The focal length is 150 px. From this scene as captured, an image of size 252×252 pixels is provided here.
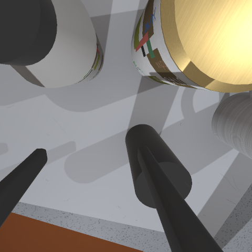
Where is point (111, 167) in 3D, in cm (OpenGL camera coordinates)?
(-2.1, -5.8, -20.6)

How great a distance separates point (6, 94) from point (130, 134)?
0.152 m

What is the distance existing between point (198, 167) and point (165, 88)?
0.122 meters

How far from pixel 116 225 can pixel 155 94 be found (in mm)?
215

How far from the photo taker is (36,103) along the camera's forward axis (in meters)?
0.169

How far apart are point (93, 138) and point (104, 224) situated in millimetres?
153

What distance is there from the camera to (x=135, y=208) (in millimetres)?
232

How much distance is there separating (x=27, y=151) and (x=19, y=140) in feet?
0.060

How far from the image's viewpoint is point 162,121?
19.1 centimetres

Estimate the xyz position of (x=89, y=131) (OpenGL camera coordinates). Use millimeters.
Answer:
(-47, -7, -186)

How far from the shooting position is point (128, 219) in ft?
0.782

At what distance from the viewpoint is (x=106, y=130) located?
0.188 meters

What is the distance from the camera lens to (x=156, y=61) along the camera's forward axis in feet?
0.294

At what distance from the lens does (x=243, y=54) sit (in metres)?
0.066

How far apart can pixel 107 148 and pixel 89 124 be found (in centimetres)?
4.1

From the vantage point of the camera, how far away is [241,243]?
276mm

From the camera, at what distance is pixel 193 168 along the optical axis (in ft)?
0.710

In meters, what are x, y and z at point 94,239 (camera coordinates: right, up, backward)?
(-0.254, -0.913, -1.188)
